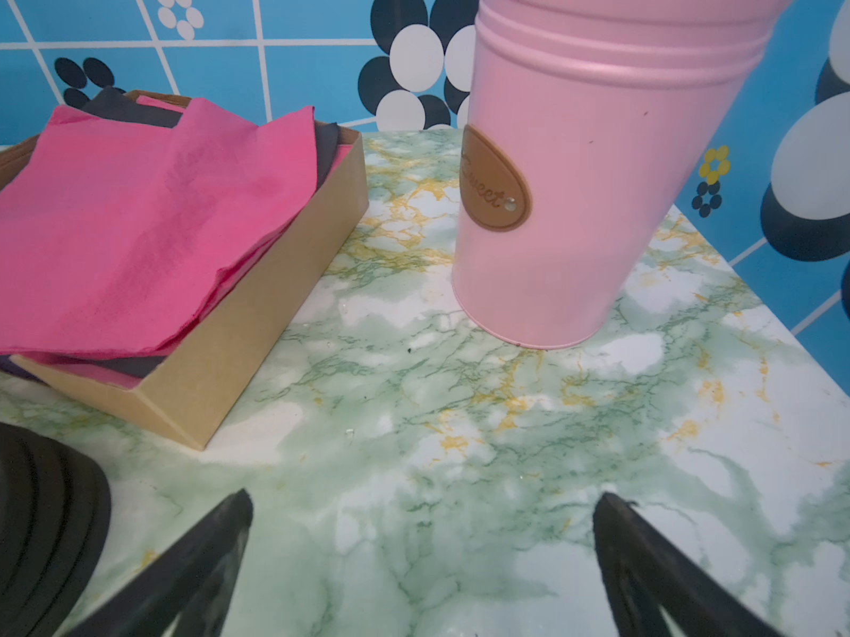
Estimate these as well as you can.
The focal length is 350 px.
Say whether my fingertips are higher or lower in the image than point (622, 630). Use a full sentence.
In the image, the fingertips appear higher than point (622, 630).

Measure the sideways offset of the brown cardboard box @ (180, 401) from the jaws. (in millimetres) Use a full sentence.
The left/right gap between the gripper fingers and the brown cardboard box @ (180, 401) measures 99 mm to the left.

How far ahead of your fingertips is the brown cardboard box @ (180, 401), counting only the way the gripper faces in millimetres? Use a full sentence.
Ignoring sideways offset, the brown cardboard box @ (180, 401) is ahead of the fingertips along the tool axis by 56 mm.

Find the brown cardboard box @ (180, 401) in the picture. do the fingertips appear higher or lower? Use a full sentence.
The fingertips are lower in the picture.

